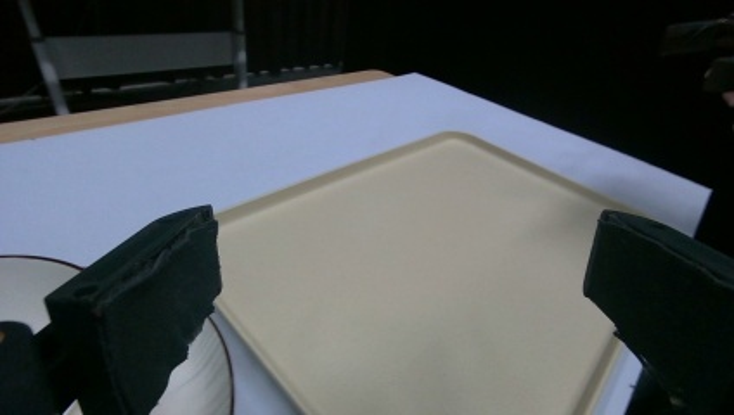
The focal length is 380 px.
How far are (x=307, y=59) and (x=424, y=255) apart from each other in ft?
9.16

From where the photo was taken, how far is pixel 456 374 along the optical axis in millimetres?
218

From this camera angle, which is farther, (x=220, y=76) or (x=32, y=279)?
(x=220, y=76)

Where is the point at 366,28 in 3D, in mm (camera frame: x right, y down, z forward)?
(-4, -778, 1621)

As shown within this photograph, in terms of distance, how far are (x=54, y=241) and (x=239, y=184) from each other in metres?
0.14

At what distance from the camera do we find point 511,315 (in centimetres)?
26.1

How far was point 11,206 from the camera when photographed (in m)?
0.28

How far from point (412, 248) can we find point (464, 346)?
0.304 ft

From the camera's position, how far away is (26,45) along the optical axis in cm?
145.4

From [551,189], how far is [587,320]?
0.19 metres

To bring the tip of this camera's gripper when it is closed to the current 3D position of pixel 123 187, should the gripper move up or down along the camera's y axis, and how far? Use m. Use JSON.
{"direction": "up", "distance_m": 0.025}

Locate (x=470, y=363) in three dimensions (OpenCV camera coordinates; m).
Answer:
(0.062, 0.094, 0.225)

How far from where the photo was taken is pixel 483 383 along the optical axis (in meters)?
0.22

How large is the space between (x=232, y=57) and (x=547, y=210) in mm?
1935

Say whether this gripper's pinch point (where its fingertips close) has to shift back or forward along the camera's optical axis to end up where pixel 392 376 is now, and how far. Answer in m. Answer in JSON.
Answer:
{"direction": "forward", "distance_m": 0.098}

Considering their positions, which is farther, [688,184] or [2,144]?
[688,184]

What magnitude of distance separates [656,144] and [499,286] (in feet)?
2.90

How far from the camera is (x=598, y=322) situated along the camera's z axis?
0.27 metres

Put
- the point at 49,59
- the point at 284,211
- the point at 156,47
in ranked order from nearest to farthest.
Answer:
1. the point at 284,211
2. the point at 49,59
3. the point at 156,47

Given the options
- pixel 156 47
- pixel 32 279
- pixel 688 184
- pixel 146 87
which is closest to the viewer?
pixel 32 279

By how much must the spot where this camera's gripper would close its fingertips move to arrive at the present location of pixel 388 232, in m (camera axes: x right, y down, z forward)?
(0.009, 0.013, 0.205)

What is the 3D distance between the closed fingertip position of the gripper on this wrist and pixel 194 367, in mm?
138

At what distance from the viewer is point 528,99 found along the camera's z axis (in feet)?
3.66

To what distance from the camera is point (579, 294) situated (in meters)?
0.29

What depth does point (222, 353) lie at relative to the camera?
181 mm

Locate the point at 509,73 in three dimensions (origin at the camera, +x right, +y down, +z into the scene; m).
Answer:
(0.437, -0.413, 1.147)

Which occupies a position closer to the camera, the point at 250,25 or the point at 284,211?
the point at 284,211
